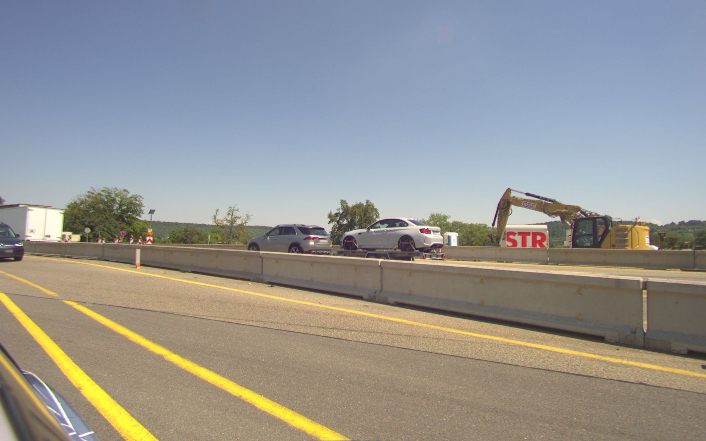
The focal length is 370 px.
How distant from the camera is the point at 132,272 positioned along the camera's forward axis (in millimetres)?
12314

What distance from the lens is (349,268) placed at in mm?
7689

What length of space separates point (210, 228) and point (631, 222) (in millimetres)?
68810

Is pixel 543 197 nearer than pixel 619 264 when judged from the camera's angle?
No

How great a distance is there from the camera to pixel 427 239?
44.0 ft

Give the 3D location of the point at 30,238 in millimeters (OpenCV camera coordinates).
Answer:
(-20987, 1240, 24305)

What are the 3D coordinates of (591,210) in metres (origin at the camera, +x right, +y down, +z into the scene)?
(14.26, -0.49, 21.44)

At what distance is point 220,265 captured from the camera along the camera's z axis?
36.2ft

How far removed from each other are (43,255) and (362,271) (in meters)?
21.8

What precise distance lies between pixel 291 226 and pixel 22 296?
11037mm

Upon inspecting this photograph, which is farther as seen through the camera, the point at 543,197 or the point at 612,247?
the point at 543,197

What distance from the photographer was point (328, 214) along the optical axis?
7260 cm

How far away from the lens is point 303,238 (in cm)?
1696

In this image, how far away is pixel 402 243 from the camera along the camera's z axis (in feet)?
45.9

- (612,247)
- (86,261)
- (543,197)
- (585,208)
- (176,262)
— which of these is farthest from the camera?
(543,197)

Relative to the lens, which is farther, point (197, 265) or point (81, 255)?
point (81, 255)

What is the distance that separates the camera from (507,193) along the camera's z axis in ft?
81.5

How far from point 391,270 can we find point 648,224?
1967 centimetres

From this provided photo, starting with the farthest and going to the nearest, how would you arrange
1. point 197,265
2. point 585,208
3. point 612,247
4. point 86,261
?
point 585,208, point 612,247, point 86,261, point 197,265

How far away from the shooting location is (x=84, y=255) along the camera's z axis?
59.8 feet

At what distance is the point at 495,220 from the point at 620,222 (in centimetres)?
728

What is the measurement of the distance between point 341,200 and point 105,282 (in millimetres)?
62682

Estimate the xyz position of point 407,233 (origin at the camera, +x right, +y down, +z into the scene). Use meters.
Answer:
(2.28, 0.52, 13.85)
